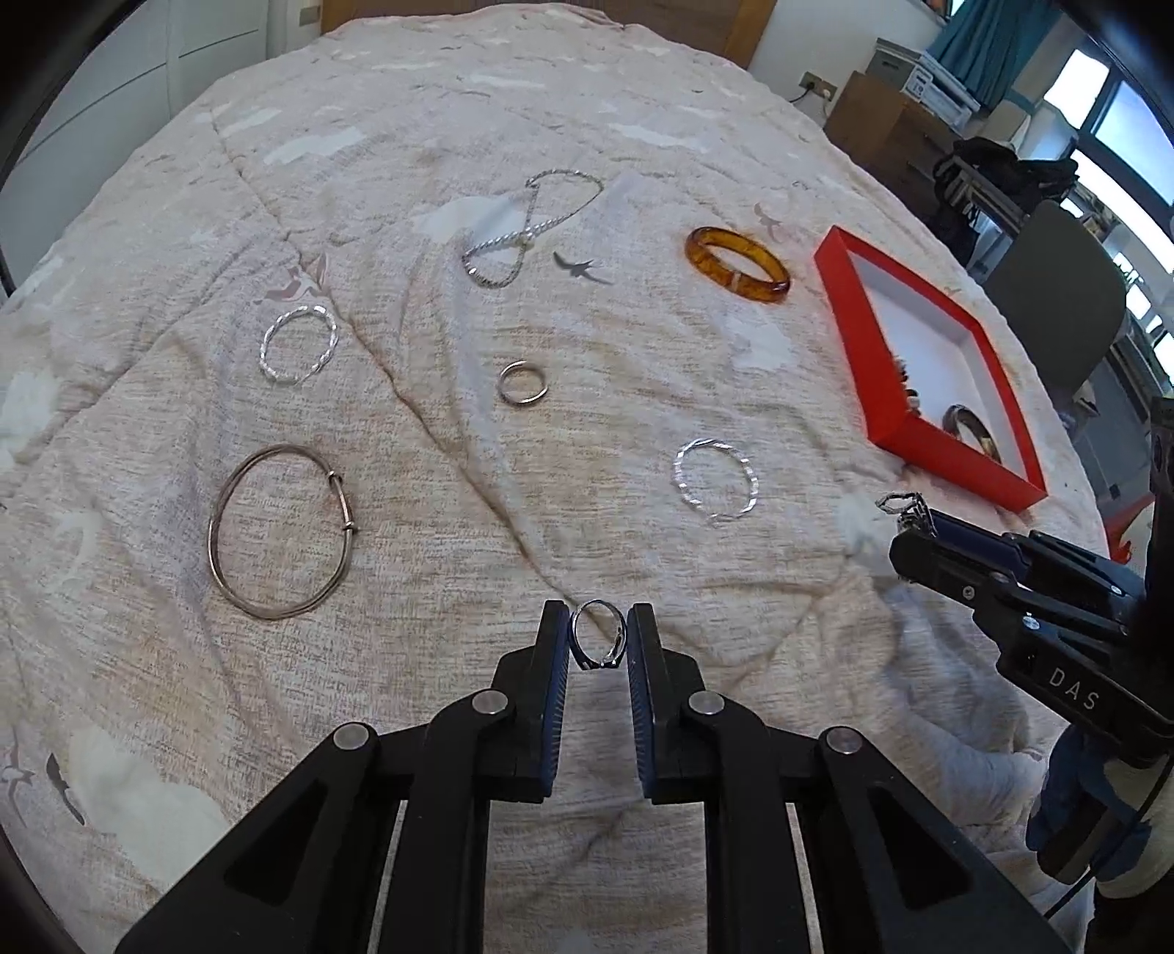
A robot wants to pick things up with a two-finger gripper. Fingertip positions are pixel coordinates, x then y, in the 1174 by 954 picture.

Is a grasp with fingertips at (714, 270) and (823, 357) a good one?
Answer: No

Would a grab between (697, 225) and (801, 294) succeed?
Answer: Yes

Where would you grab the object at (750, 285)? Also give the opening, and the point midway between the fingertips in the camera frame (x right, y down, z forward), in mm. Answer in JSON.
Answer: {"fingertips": [[686, 229], [790, 300]], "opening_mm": 88, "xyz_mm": [94, -160, 263]}

